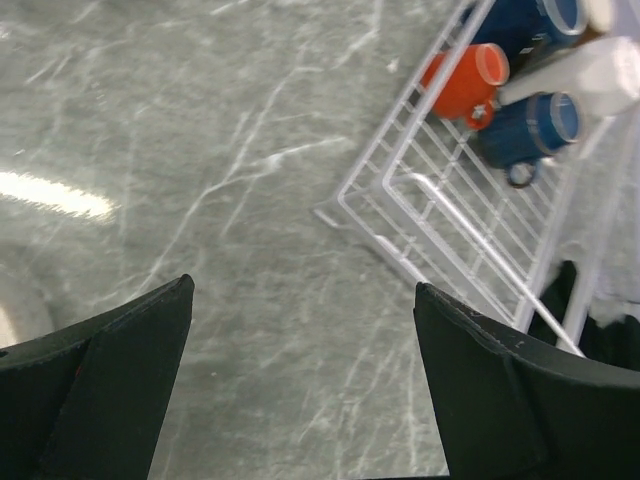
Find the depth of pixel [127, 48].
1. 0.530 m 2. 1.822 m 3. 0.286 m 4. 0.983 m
3
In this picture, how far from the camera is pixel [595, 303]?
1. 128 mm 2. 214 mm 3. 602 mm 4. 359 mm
3
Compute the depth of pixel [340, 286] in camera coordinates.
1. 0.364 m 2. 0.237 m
1
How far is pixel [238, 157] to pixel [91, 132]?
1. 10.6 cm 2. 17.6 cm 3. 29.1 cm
1
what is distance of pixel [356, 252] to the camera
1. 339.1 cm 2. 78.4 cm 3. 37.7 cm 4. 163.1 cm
3
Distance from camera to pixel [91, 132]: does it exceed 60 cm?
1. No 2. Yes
1
